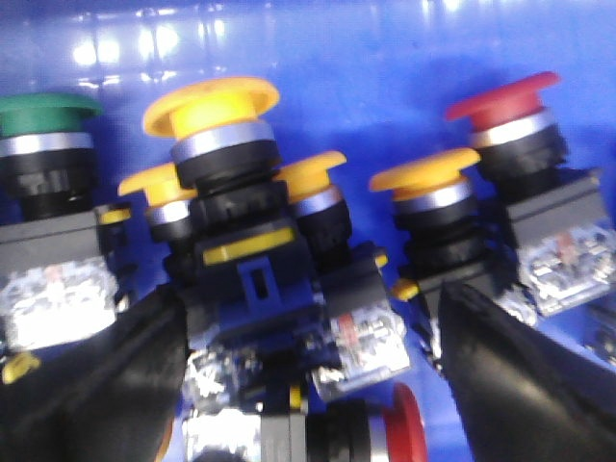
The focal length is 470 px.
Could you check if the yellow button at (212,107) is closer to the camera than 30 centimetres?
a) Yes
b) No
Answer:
a)
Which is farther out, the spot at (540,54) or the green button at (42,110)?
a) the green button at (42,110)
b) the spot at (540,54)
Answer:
b)
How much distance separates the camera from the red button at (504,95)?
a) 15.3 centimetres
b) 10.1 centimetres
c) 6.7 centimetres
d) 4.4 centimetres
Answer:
a)
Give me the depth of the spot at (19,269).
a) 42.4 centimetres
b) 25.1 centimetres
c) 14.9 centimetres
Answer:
c)
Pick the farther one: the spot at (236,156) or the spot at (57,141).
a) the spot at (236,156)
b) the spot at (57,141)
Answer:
b)
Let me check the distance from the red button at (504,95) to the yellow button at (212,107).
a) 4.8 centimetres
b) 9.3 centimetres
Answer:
b)
